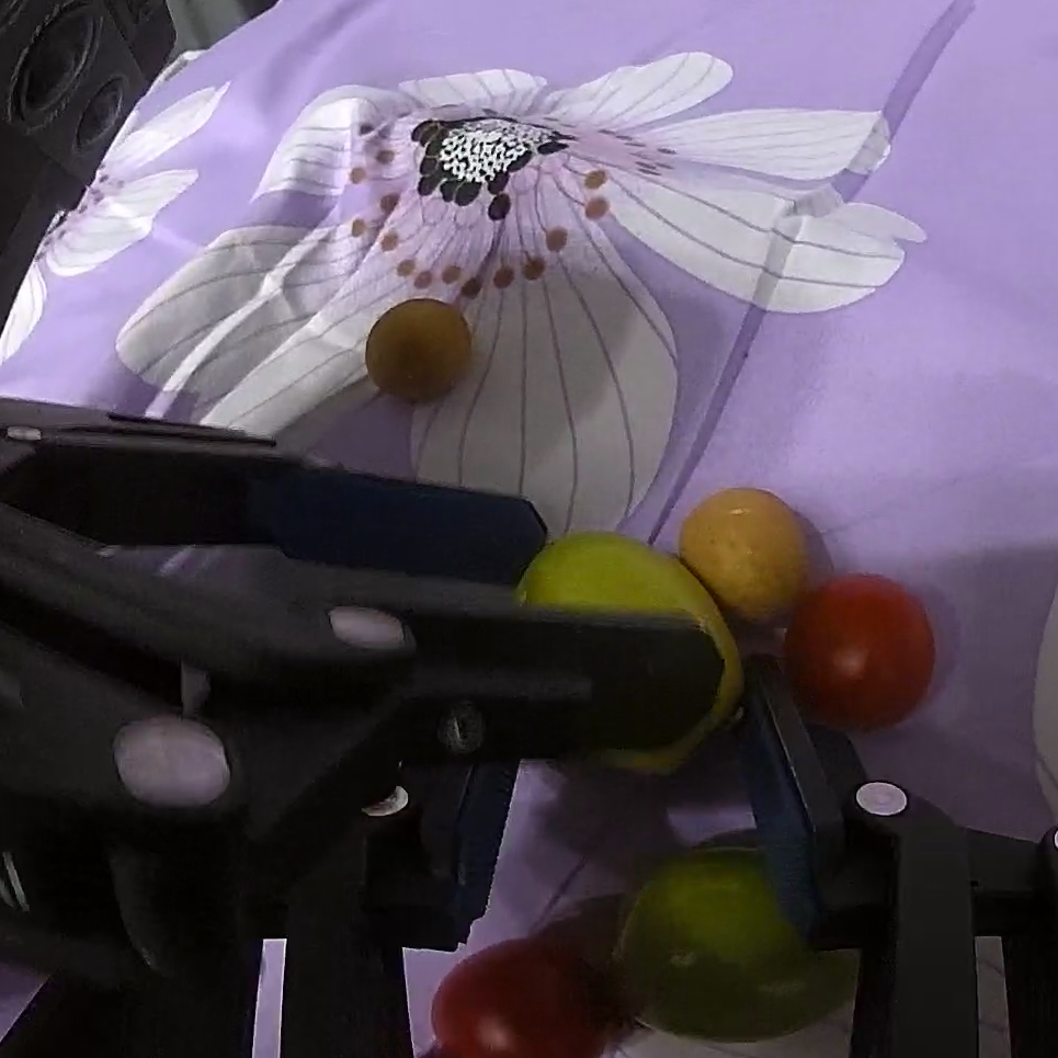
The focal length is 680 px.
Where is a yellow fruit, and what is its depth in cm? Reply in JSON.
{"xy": [740, 545], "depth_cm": 11.8}
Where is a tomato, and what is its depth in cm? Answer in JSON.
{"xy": [862, 649], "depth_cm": 10.8}
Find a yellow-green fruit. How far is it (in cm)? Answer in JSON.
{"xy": [581, 570], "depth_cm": 11.4}
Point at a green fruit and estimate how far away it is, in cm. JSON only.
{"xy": [709, 962], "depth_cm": 8.0}
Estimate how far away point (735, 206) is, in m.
0.151
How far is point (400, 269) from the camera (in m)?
0.185
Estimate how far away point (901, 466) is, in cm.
13.7
